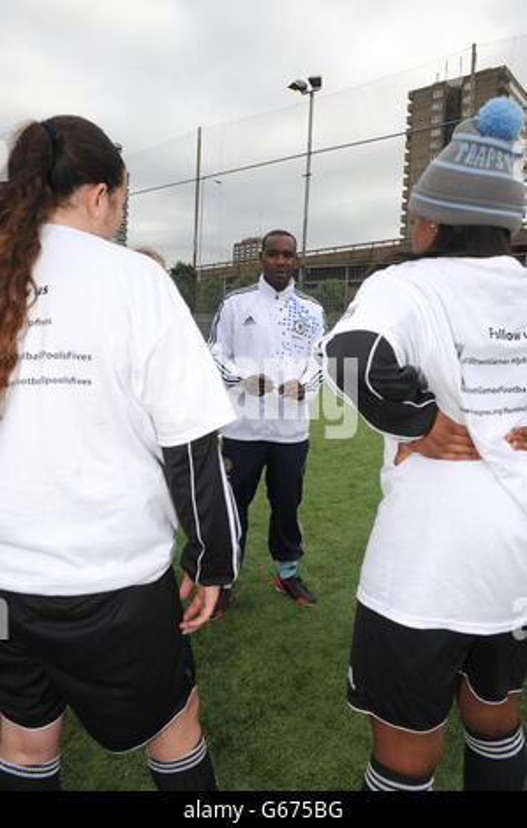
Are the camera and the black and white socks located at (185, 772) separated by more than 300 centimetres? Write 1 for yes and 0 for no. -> 0
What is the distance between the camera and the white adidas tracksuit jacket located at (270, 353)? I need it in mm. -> about 3390 millimetres
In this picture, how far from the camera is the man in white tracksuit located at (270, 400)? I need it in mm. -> about 3334 millimetres
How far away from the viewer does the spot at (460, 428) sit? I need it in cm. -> about 168.1 centimetres
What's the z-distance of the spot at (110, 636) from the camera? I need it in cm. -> about 159.2 centimetres
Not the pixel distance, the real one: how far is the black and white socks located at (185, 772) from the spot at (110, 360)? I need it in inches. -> about 37.0 inches
